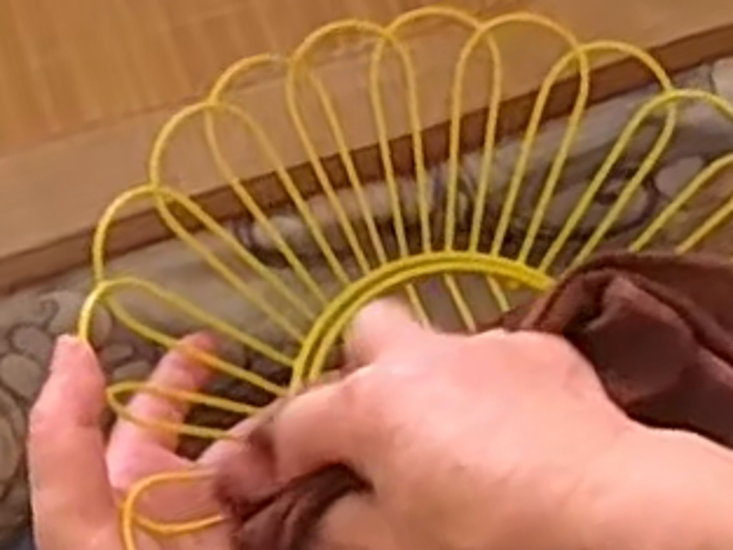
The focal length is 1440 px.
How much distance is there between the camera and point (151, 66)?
0.579m

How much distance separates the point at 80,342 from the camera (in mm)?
471

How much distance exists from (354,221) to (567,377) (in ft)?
0.517

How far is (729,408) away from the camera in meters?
0.534

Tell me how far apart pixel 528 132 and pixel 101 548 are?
0.796 ft

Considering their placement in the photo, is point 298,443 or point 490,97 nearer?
point 298,443

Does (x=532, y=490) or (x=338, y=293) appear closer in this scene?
(x=532, y=490)

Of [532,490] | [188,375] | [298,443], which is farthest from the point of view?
[188,375]

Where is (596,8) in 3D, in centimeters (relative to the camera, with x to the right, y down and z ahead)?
(9.5, -11.0, 58.9)

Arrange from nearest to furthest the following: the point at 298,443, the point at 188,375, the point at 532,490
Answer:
the point at 532,490, the point at 298,443, the point at 188,375

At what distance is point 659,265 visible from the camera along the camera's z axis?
0.569 metres

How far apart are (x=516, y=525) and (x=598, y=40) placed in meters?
0.241

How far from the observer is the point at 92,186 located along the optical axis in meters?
0.560

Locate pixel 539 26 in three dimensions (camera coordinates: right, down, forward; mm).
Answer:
(69, -98, 565)

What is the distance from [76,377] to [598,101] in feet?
0.786

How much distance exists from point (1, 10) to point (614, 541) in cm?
34.9

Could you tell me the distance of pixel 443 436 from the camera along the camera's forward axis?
403mm

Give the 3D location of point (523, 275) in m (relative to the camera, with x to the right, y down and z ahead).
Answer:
(0.063, 0.000, 0.577)

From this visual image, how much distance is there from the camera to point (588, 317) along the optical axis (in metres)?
0.550

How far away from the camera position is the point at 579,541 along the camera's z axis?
380mm

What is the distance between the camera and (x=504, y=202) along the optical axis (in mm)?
584

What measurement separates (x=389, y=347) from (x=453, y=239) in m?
0.139
